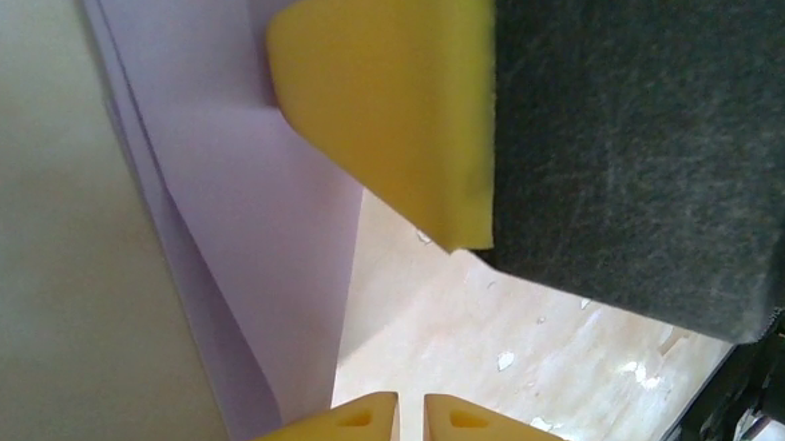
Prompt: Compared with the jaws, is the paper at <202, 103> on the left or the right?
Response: From what I can see, left.

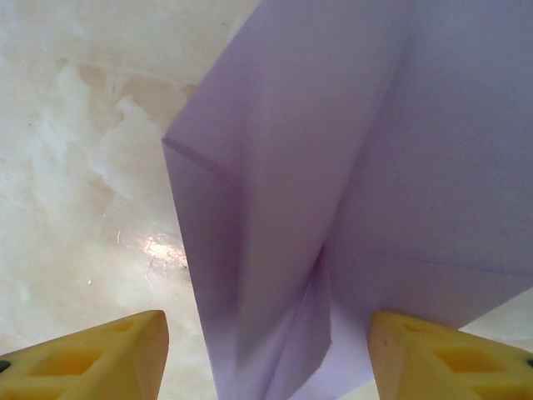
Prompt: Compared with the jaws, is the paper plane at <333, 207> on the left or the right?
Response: From what I can see, right.

